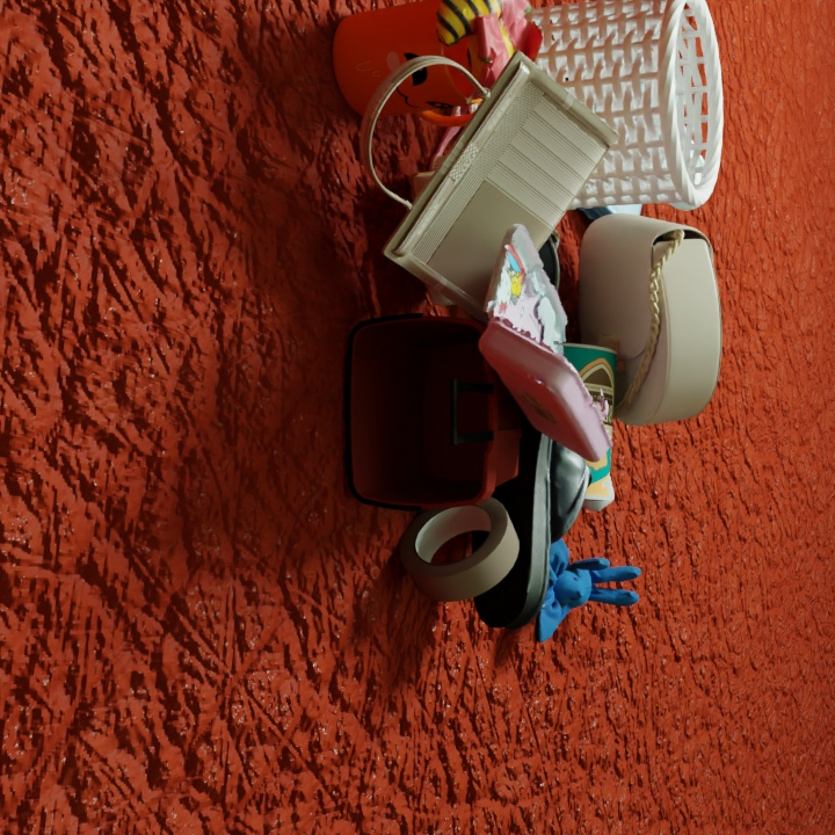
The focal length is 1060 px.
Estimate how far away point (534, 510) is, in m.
0.908
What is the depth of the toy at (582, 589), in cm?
110.5
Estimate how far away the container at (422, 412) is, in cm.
79.9
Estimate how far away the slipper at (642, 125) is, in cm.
117.9
